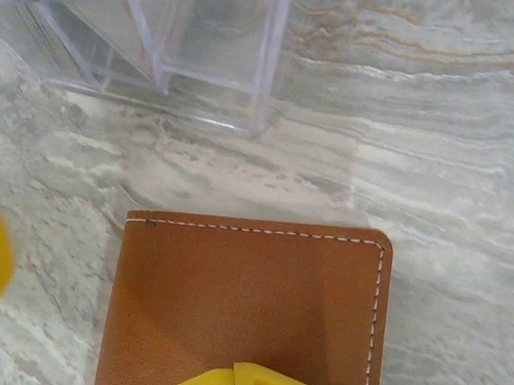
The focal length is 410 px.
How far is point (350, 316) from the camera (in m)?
0.092
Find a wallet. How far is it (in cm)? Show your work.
Location: (213, 291)
Opposite edges: (107, 316), (385, 320)
Size in pixels = sqrt((385 - 107)^2 + (320 - 316)^2) = 278 px
Physical size ≈ 7.0 cm
Depth = focal length * physical size / size in pixels = 410 * 7.0 / 278 = 10.3 cm
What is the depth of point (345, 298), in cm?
9.3
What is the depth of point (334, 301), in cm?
9.4
